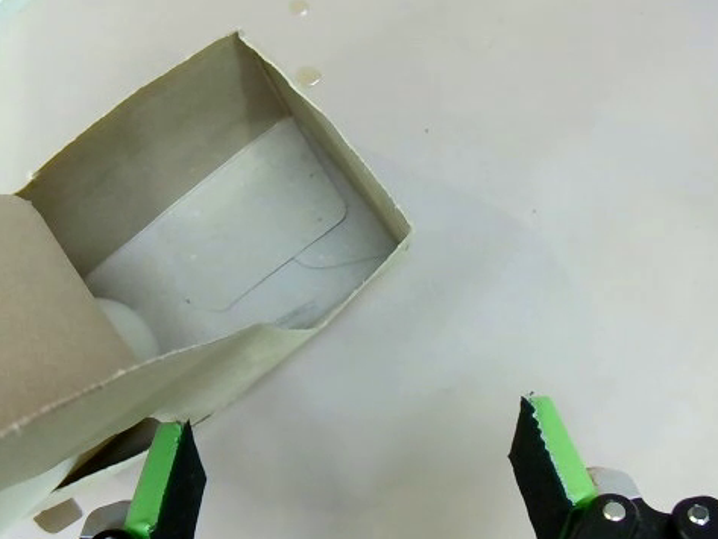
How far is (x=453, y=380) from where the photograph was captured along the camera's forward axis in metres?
0.234

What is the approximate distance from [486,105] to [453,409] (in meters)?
0.138

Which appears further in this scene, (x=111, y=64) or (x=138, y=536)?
(x=111, y=64)

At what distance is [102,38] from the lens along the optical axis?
0.858 ft

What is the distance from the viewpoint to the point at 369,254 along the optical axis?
24.1 centimetres

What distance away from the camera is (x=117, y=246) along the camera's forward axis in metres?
0.244

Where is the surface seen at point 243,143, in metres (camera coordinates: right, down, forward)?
(-0.052, -0.058, 0.243)

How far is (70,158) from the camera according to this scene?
0.163m

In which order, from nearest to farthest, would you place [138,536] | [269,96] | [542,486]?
1. [138,536]
2. [542,486]
3. [269,96]

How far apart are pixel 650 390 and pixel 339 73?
208mm

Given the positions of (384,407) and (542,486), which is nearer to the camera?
(542,486)

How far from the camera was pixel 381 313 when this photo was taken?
238mm

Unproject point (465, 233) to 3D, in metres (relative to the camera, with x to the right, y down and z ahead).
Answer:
(0.047, -0.016, 0.239)

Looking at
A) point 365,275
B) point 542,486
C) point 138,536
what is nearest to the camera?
point 138,536

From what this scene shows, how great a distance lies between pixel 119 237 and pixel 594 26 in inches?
10.03

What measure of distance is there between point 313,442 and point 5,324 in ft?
0.520

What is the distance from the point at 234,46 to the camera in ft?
0.561

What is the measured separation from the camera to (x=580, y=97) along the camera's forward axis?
0.792 feet

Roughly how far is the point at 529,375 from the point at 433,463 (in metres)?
0.057

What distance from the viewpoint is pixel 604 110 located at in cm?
24.0

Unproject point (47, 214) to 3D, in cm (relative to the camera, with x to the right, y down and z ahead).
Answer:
(-11.5, -2.1, 18.1)

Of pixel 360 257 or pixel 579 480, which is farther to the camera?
pixel 360 257

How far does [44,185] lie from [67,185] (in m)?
0.010
